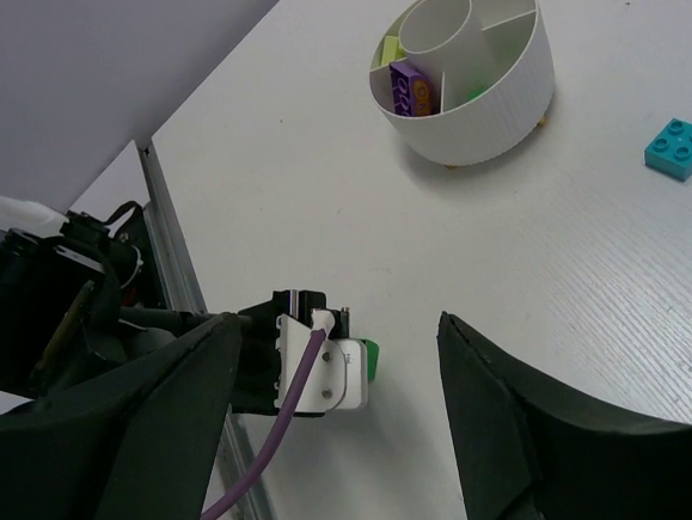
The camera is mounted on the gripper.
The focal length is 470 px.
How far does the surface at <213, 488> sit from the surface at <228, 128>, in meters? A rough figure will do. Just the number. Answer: 0.49
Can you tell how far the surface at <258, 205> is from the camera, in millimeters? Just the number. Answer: 596
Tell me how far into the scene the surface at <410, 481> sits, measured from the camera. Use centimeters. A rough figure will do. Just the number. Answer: 36
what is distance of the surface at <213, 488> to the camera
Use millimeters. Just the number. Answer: 459
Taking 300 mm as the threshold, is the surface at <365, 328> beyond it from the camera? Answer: Yes.
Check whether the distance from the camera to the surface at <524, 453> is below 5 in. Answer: Yes.
